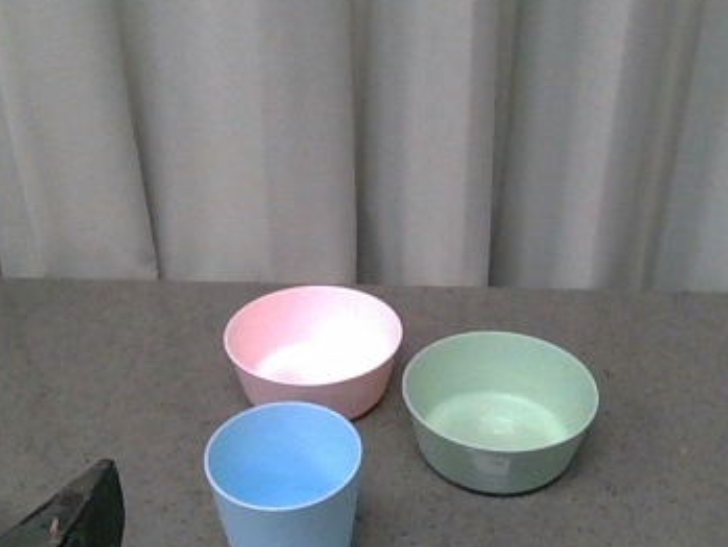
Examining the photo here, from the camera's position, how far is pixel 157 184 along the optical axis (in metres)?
0.703

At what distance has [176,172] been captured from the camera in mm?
692

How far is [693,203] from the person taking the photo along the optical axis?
0.705 m

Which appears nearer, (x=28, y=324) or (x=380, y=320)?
(x=380, y=320)

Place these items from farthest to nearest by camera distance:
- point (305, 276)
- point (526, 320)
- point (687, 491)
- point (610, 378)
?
1. point (305, 276)
2. point (526, 320)
3. point (610, 378)
4. point (687, 491)

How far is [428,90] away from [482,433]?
267 millimetres

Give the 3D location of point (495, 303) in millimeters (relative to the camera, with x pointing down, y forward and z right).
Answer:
(25, 692, 110)

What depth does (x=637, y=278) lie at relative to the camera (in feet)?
2.454

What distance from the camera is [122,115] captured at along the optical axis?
25.93 inches

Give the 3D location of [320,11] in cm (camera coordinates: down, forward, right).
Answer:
(-19.0, 60.9, -3.2)

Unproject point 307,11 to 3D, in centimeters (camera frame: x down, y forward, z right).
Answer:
(-18.9, 60.5, -4.0)

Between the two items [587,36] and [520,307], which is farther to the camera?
[520,307]

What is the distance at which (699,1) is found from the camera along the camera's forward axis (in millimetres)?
633

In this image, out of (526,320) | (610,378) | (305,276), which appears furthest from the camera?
(305,276)

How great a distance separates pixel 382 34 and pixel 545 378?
291 mm

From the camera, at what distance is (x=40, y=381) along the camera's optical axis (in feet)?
1.961

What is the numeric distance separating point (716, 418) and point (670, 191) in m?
0.236

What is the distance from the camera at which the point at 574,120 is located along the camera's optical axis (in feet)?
2.170

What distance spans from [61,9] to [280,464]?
14.58 inches

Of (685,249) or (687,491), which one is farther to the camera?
(685,249)

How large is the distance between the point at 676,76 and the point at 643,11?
8.0 cm

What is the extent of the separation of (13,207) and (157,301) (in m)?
0.148

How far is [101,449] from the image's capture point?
52.9cm
